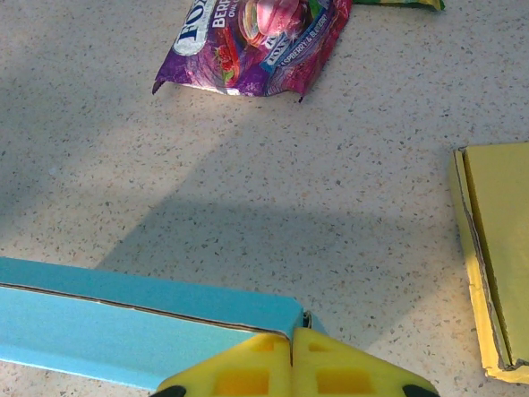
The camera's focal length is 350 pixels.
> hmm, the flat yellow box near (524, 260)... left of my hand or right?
Going by the photo, right.
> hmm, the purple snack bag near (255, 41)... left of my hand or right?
Going by the photo, left.
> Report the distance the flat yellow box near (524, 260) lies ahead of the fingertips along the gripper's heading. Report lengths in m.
0.094m forward.
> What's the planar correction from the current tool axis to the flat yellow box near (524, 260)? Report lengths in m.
Move 0.129m right and 0.033m down.
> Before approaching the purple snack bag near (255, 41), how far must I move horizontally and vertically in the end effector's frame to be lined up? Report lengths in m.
Shift 0.030m left and 0.076m up.
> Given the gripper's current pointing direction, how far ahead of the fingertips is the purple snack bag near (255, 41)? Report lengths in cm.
26.1cm or so.
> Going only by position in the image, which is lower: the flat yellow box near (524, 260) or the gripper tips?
The gripper tips are lower in the image.
